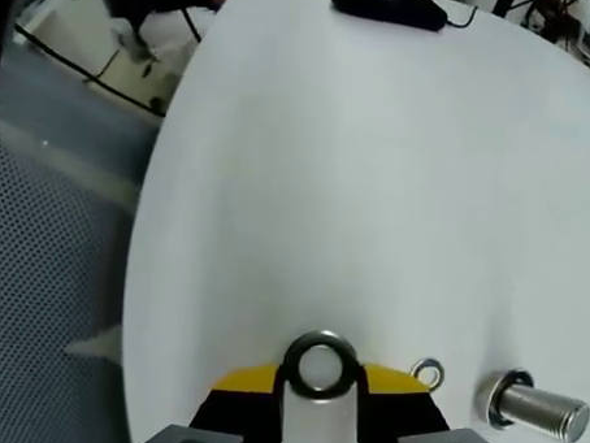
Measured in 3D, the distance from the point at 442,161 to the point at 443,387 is 12.9cm.
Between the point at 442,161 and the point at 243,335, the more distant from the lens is the point at 442,161.
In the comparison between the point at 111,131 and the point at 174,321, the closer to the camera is the point at 174,321.
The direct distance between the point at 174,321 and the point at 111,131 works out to 13.6cm.
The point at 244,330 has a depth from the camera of 12.8cm.
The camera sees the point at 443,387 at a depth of 10.7cm.
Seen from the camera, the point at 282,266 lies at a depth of 13.6cm.
